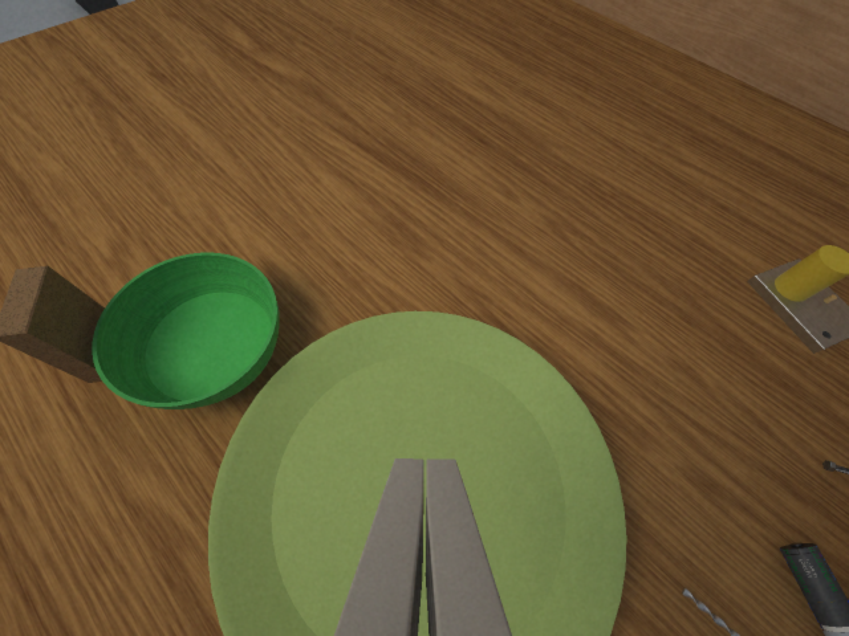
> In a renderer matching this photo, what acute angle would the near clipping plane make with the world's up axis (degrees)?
61
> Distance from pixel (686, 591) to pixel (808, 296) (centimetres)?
25.0
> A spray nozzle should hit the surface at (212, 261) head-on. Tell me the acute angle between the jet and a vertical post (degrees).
78
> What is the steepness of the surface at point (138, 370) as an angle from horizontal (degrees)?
65
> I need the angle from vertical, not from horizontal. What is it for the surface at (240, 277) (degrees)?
18
